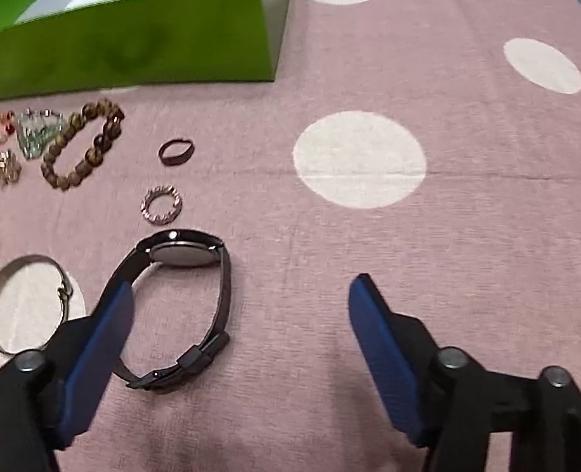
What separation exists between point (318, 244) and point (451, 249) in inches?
2.57

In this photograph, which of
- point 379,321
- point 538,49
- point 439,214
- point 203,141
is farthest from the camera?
point 538,49

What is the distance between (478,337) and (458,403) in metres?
0.101

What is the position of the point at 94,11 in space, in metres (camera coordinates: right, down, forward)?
(-0.120, -0.138, 0.191)

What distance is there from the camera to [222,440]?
144 millimetres

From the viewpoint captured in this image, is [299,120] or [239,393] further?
[299,120]

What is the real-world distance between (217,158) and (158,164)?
0.036 meters

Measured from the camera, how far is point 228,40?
21.3cm

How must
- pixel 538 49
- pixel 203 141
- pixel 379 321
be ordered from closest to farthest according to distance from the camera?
pixel 379 321, pixel 203 141, pixel 538 49

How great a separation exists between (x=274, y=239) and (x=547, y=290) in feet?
0.458

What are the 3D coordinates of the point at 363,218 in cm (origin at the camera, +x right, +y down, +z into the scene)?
(3.6, -0.8, 18.9)

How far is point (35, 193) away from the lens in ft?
0.697

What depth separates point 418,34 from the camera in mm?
260

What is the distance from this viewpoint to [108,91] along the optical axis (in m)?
0.254

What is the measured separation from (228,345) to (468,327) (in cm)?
10.6

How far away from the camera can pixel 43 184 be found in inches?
8.49

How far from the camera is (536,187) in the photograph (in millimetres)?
189

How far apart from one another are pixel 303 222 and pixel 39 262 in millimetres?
149

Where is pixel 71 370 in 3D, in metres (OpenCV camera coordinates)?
(-0.045, 0.031, 0.071)

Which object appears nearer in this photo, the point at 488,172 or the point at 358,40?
the point at 488,172

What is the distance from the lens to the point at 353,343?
0.161 meters

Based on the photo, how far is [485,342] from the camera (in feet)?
0.505

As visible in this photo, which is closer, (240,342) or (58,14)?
(240,342)
